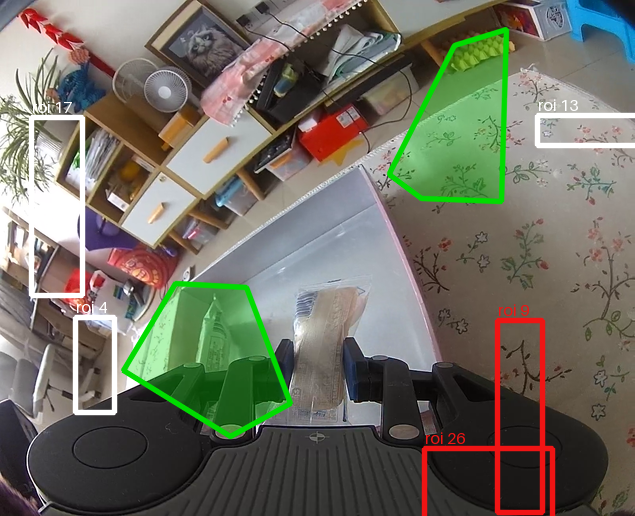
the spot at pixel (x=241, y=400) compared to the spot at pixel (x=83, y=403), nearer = spot at pixel (x=241, y=400)
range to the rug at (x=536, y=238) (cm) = 16
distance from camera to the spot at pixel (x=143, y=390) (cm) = 7
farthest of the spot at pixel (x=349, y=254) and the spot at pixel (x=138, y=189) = spot at pixel (x=138, y=189)
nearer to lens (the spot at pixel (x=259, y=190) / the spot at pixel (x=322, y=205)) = spot at pixel (x=322, y=205)
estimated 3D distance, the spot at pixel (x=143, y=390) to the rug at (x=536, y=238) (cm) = 22
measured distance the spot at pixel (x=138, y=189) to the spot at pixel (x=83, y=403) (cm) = 174
